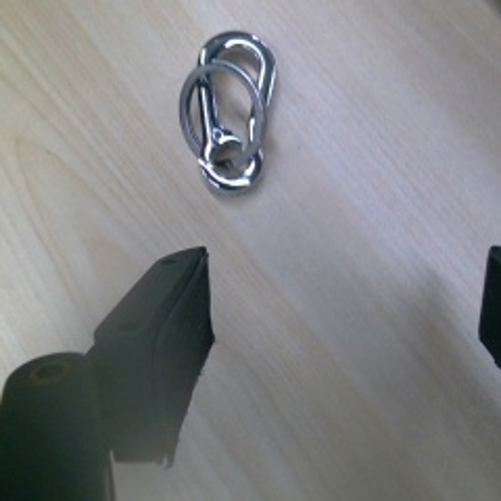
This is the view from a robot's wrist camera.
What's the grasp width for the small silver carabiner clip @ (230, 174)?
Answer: Roughly 2.6 cm.
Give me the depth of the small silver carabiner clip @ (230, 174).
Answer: Roughly 13.4 cm.
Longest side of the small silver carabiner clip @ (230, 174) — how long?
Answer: Roughly 4.6 cm.
